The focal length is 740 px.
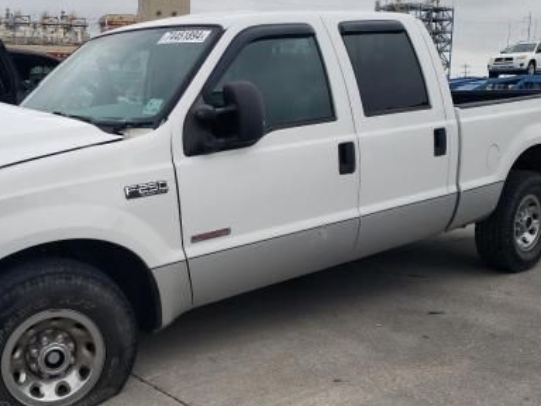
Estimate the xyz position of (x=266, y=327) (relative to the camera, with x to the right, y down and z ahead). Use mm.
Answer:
(-23, 766, 4518)

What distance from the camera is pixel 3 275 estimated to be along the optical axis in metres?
3.08

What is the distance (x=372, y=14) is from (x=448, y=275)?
212cm

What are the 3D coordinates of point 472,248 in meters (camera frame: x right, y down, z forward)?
(1.75, 0.40, 6.59)

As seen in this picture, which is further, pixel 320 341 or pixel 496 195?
pixel 496 195

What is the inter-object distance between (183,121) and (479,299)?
8.72ft

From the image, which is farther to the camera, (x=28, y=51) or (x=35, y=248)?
(x=28, y=51)

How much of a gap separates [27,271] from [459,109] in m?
3.13

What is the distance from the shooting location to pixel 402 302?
5073 millimetres

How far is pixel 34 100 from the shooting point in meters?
4.27

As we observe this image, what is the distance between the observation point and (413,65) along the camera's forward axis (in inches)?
190

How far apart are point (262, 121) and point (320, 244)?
3.10ft

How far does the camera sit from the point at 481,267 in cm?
597

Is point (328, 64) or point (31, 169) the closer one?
point (31, 169)

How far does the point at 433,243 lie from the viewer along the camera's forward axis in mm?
6842

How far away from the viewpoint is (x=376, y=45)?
4.64m

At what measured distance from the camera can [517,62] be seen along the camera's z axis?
102 ft

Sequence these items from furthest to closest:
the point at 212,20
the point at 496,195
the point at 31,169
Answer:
the point at 496,195 > the point at 212,20 > the point at 31,169

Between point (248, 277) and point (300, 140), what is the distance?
0.79 metres

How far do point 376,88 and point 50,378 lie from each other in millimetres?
2553

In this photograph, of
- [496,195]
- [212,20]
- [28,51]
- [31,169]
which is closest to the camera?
[31,169]

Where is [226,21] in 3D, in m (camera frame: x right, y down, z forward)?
(-0.24, -0.97, 3.95)

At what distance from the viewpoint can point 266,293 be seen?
5.19 metres
